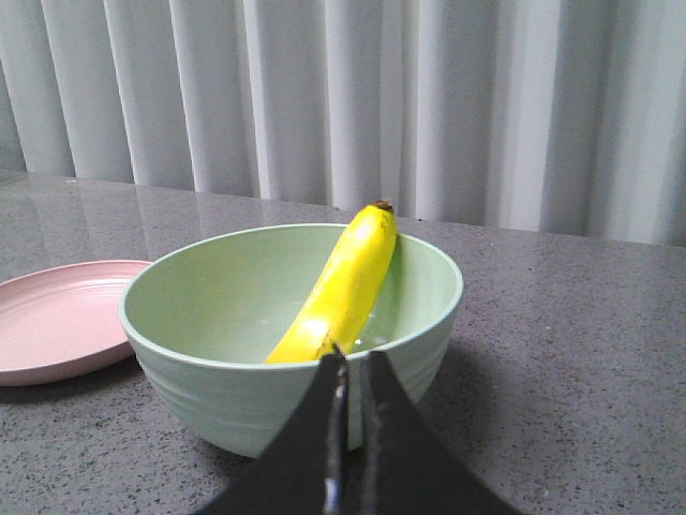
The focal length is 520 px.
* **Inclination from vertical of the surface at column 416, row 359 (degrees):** 11°
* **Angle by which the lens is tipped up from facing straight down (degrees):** 69°
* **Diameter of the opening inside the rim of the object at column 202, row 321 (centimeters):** 19cm
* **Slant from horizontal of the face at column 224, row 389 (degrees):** 79°
